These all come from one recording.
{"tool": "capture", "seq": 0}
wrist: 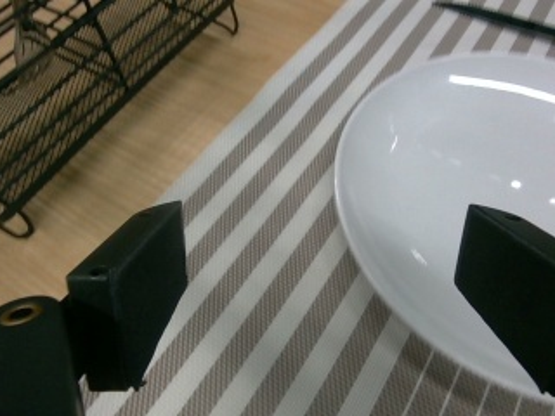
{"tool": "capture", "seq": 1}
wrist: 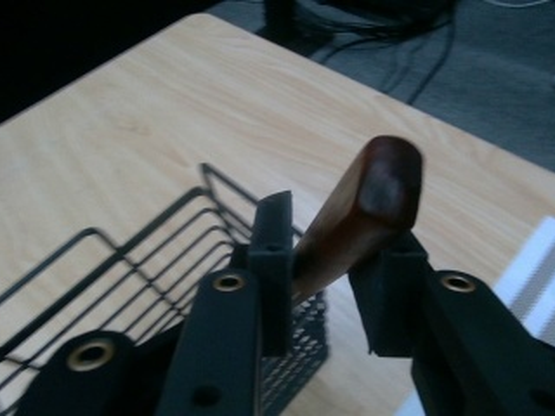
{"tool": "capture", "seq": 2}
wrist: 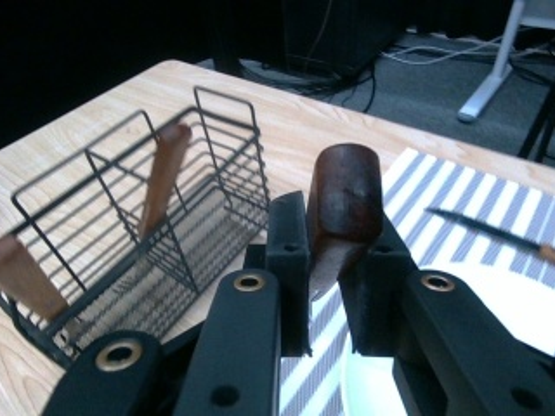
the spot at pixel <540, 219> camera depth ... 0.364 m
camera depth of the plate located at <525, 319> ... 0.290 m
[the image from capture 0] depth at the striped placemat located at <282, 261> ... 0.195 m
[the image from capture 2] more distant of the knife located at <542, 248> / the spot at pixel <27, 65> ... the spot at pixel <27, 65>
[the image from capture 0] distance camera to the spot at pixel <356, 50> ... 0.272 m
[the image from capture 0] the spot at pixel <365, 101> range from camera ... 0.221 m
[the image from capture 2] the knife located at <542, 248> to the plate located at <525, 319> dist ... 0.079 m
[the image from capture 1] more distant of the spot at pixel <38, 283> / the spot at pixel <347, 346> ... the spot at pixel <38, 283>
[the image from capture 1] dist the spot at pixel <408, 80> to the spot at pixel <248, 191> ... 1.199 m
